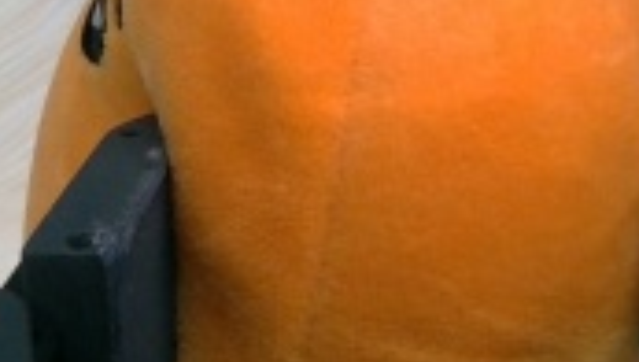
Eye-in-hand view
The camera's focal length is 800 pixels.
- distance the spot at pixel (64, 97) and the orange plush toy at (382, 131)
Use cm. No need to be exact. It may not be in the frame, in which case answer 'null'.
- 5 cm
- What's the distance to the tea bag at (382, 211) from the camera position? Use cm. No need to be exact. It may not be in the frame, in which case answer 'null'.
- null
